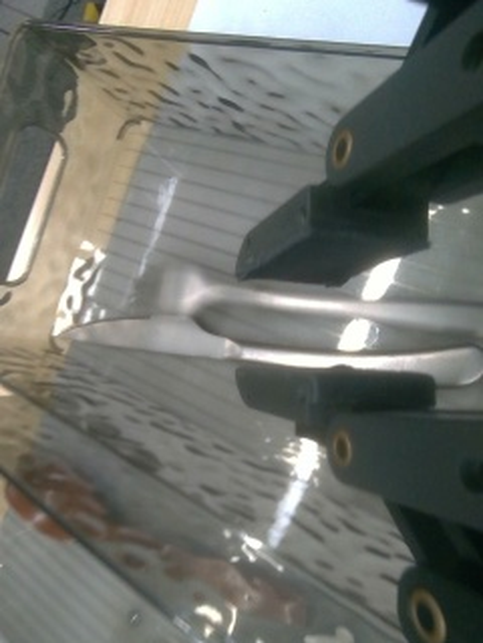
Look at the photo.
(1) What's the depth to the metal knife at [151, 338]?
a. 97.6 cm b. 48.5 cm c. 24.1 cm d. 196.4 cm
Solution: c
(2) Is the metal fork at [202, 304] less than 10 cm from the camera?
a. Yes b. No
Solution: b
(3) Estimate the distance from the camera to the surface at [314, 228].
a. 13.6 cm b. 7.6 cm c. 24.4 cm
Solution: b
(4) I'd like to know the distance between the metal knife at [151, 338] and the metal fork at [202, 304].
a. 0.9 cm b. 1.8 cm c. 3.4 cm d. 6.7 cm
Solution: c
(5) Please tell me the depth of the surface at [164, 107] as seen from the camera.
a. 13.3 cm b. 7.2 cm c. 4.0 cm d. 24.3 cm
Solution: d
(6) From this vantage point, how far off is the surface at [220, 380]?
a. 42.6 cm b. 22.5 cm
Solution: b
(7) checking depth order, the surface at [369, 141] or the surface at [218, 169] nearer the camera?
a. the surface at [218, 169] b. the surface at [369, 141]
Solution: b
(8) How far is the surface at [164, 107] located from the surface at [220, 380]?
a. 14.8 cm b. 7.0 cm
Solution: a
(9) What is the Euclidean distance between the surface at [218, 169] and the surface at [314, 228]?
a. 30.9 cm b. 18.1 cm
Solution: b
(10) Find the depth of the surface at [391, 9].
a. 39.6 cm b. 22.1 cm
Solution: b
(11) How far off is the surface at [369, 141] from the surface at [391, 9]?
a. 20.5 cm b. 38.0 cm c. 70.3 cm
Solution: a
